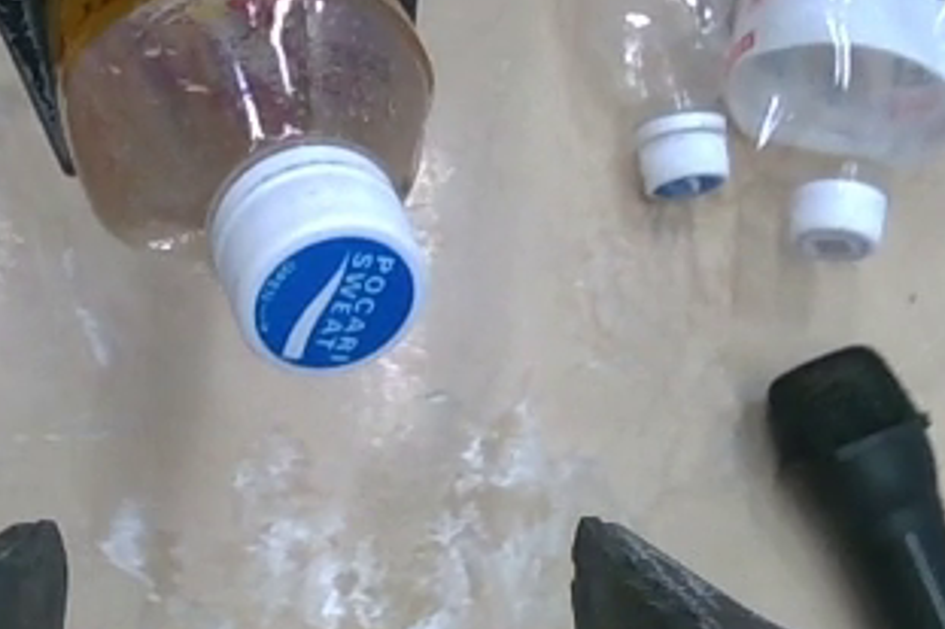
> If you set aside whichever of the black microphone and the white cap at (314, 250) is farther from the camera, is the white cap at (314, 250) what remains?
Yes.
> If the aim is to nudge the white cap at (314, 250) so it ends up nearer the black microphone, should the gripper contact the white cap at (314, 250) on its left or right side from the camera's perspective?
Left.
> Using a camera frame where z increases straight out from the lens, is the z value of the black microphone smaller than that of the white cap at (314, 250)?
No.
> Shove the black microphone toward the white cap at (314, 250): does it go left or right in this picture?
Left.
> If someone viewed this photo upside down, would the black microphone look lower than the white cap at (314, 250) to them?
No.
